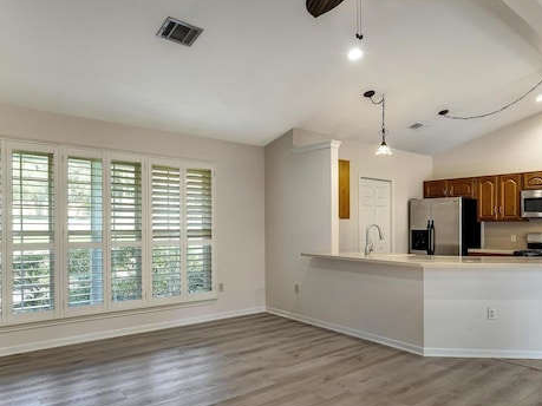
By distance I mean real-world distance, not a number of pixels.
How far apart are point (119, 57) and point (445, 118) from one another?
15.5 ft

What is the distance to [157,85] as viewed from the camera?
14.0 feet

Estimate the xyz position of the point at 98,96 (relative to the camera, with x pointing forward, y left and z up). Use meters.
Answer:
(4.31, 1.77, 1.09)

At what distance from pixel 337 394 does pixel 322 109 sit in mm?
3499

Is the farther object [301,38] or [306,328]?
[306,328]

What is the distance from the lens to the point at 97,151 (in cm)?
475

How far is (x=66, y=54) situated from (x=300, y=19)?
2048mm

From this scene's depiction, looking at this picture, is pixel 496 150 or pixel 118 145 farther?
pixel 496 150

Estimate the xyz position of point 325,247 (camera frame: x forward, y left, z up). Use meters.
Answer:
(5.16, -0.71, -0.58)

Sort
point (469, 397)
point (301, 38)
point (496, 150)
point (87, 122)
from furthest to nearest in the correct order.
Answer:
point (496, 150) → point (87, 122) → point (301, 38) → point (469, 397)

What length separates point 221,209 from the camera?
570 centimetres

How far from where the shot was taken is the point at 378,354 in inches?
154

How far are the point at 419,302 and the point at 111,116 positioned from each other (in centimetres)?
393

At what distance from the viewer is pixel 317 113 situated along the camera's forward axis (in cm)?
535

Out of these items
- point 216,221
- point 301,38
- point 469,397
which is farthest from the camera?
point 216,221

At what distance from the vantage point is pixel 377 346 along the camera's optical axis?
4.19 m

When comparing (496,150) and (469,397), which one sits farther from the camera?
(496,150)

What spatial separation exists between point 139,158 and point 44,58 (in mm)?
1585

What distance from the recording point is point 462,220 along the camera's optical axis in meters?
6.38

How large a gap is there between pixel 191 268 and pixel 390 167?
374cm

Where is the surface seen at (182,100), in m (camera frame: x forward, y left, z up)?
(4.61, 0.98, 1.13)

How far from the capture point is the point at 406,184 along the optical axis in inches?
282

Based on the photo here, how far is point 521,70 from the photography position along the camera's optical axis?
193 inches
